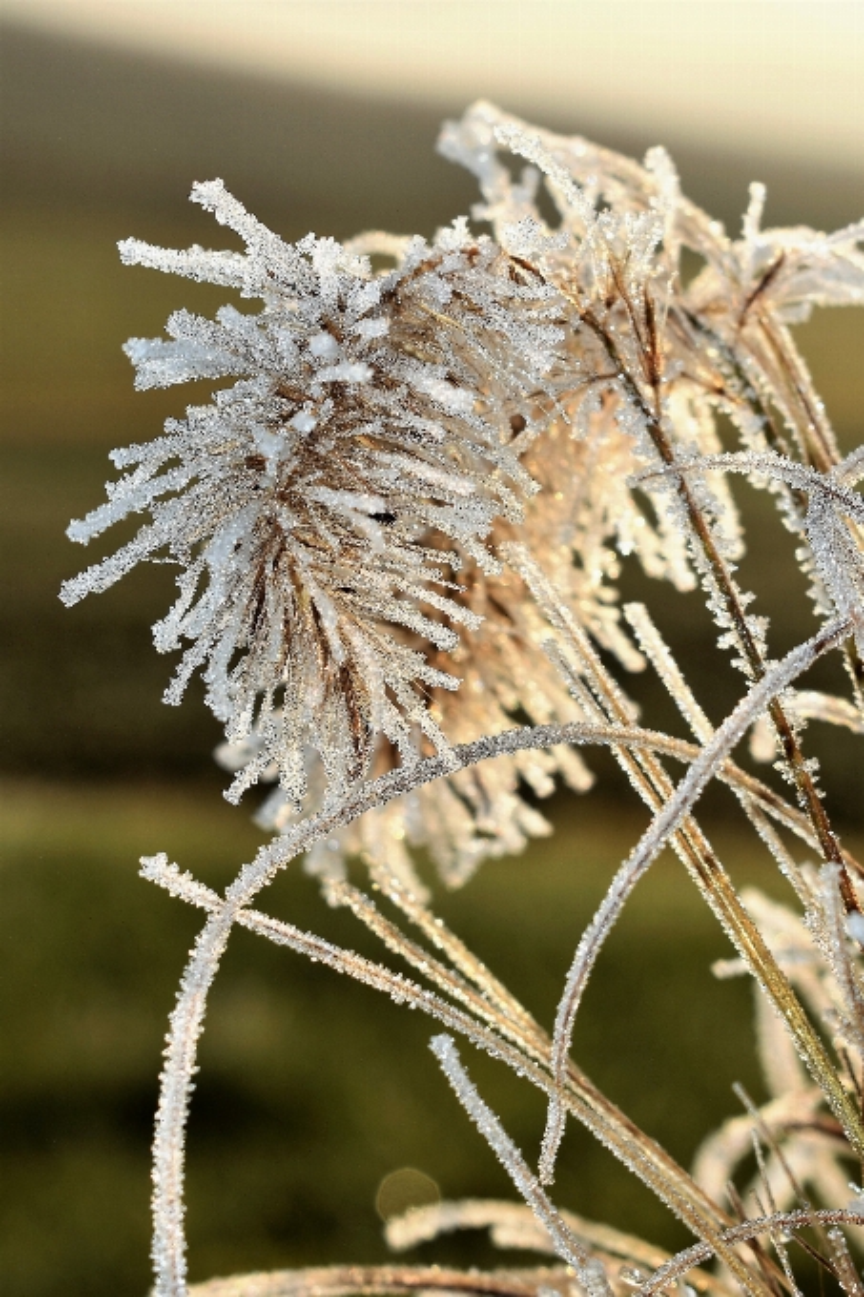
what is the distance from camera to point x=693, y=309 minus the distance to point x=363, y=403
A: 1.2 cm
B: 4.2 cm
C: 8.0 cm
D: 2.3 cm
B
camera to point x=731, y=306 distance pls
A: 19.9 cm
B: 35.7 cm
A
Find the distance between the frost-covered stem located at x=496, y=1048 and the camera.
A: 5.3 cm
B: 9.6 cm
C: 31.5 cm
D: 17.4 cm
D
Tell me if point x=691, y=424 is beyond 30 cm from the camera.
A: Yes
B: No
B
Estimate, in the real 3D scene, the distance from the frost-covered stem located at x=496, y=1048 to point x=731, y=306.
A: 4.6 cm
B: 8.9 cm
B
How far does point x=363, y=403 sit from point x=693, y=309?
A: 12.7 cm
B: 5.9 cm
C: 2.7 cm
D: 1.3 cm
B
